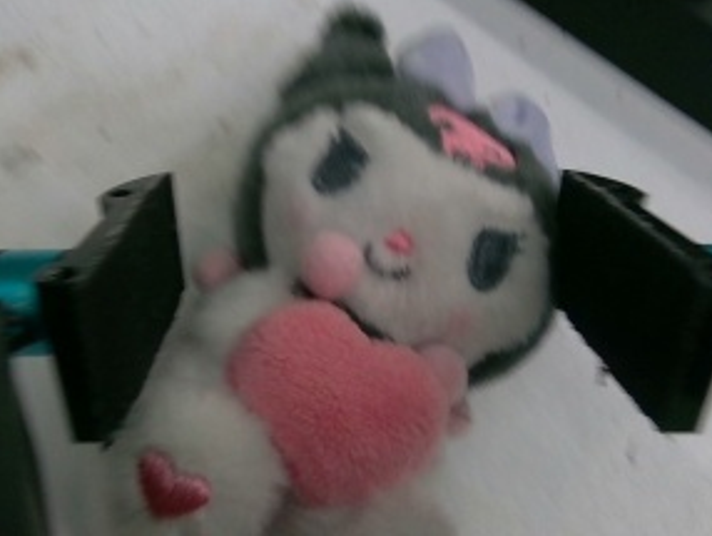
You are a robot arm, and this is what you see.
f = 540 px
(1) How wide is the pink heart at 344,392, for grasping purposes? Use centimeters. Format: JSON
Solution: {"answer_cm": 2.3}
